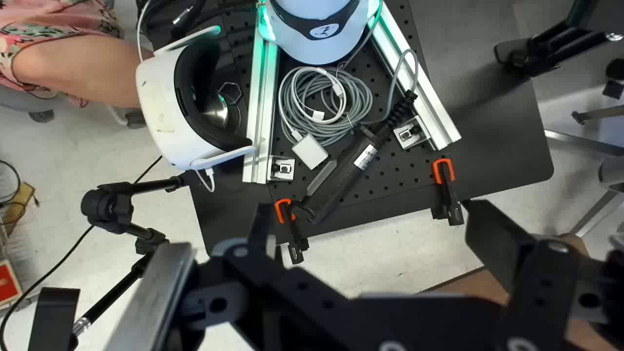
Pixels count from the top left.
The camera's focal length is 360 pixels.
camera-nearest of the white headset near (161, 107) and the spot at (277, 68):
The white headset near (161, 107)
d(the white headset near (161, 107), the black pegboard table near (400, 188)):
0.38 meters
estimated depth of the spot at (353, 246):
1.28 meters
